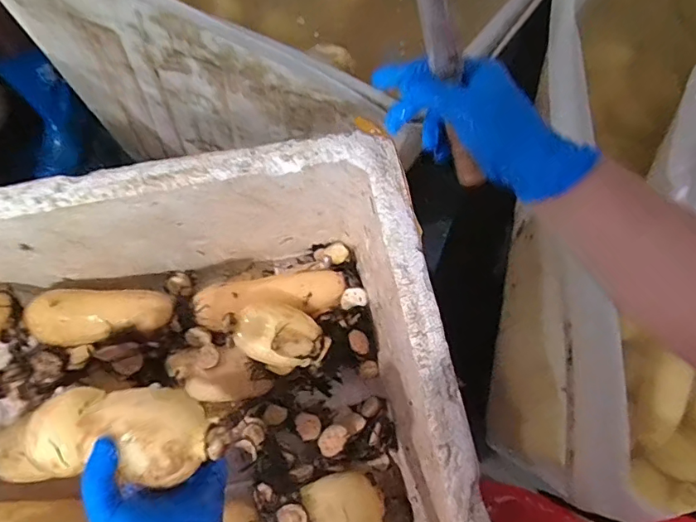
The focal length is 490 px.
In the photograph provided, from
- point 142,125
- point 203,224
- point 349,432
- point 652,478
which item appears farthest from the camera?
point 142,125

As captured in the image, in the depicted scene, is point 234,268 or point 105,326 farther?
point 234,268

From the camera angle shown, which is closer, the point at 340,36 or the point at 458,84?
the point at 458,84

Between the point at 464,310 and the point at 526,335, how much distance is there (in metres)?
0.42

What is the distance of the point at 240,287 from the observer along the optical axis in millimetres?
613

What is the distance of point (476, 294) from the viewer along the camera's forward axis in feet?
4.19

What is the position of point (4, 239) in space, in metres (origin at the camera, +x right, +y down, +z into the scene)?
(-0.327, -0.021, 0.464)

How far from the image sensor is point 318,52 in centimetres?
94.5

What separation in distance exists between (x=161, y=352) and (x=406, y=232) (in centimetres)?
36.8

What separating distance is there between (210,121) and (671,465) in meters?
1.00

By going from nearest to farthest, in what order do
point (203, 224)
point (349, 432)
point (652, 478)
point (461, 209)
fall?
point (203, 224)
point (349, 432)
point (652, 478)
point (461, 209)

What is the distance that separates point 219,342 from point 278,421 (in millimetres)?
130

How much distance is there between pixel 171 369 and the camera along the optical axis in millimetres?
602

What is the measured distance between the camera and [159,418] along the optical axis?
0.36 m

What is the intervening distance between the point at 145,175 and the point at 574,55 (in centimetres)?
66.1

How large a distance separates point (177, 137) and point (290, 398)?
61.5 centimetres

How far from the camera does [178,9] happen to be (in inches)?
27.05

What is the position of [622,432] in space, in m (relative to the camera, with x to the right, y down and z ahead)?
(0.324, 0.202, 0.574)

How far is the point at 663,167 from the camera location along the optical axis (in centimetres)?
83.1

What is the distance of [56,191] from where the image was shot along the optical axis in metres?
0.43

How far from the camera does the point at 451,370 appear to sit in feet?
1.32

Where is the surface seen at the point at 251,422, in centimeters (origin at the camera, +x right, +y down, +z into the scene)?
(-12.3, 20.5, 61.9)

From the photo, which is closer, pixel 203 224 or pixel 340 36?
pixel 203 224
